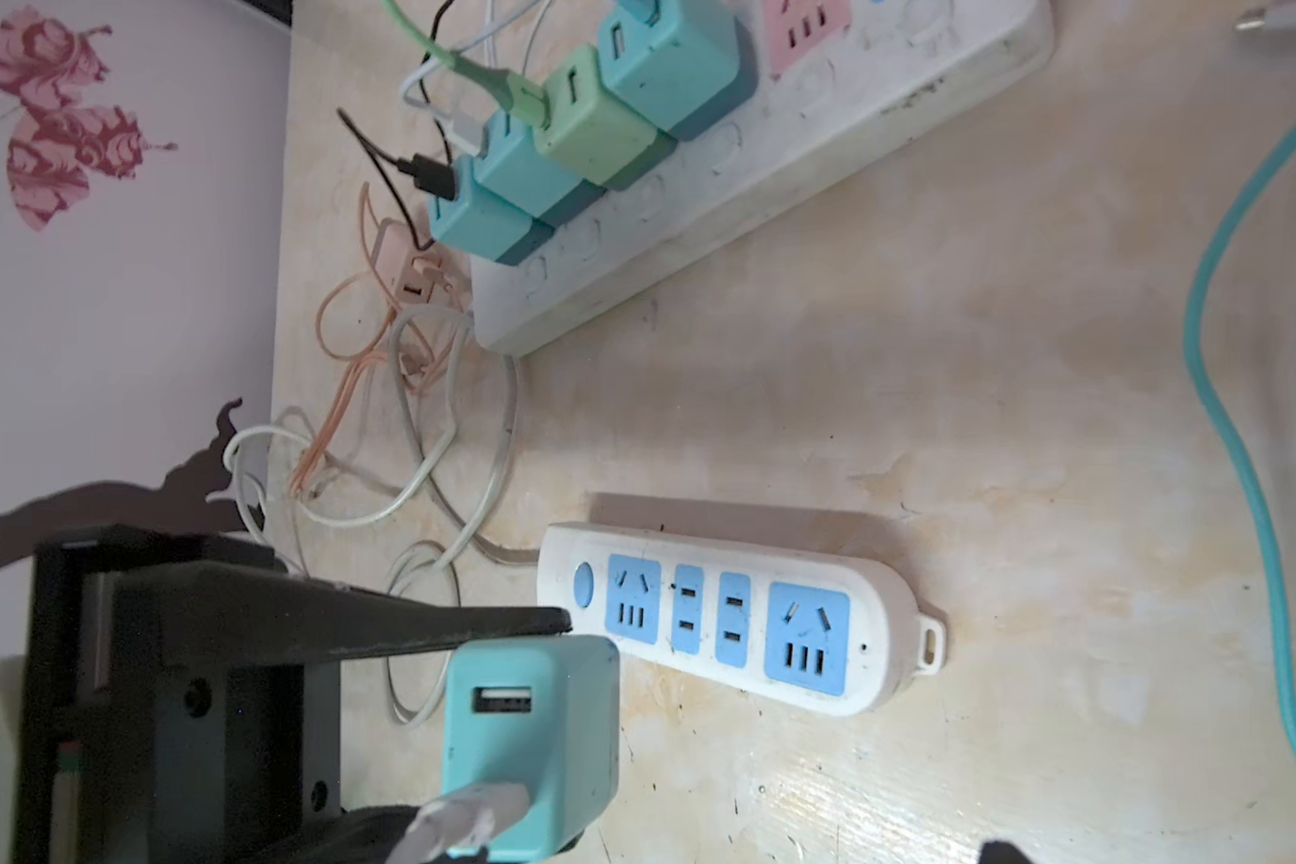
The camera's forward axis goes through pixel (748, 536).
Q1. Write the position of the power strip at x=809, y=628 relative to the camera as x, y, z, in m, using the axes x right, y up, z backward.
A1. 0.028, -0.036, -0.226

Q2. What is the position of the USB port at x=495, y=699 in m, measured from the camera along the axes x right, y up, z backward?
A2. -0.048, -0.034, -0.129

